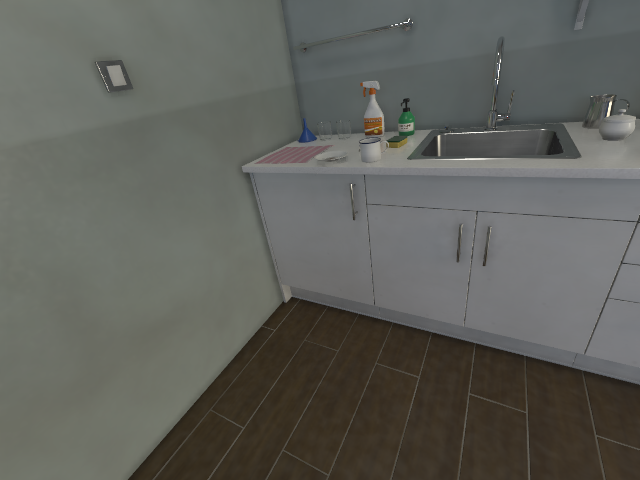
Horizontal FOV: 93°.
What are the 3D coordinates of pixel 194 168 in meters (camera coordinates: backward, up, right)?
(-1.271, 0.301, -0.528)

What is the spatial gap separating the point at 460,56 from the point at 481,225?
81.6cm

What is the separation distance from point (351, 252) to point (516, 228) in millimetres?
688

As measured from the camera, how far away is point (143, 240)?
44.04 inches

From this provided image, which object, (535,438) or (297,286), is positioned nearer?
(535,438)

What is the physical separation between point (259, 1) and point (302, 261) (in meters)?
1.316

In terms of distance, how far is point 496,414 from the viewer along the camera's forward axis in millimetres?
1183

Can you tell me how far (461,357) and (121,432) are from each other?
144.8 centimetres

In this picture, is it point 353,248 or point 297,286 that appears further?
point 297,286

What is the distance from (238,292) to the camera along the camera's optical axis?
1.594 meters

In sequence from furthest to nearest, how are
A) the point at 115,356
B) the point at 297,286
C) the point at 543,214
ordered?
1. the point at 297,286
2. the point at 115,356
3. the point at 543,214

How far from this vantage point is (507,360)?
1374 mm

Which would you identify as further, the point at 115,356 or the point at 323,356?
the point at 323,356

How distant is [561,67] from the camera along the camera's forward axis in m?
1.232

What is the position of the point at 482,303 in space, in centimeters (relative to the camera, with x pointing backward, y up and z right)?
(-128.0, -26.9, 68.8)

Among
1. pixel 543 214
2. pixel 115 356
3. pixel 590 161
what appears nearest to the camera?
pixel 590 161

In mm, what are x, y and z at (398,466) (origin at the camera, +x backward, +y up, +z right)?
(-1081, -810, 281)

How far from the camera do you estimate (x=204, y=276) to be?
1385 mm

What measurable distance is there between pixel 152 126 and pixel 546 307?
1621 millimetres

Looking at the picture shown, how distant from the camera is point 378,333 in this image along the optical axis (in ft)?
5.315

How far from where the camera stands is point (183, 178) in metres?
1.232

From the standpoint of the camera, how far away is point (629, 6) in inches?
42.26

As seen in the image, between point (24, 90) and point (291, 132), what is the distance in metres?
1.227
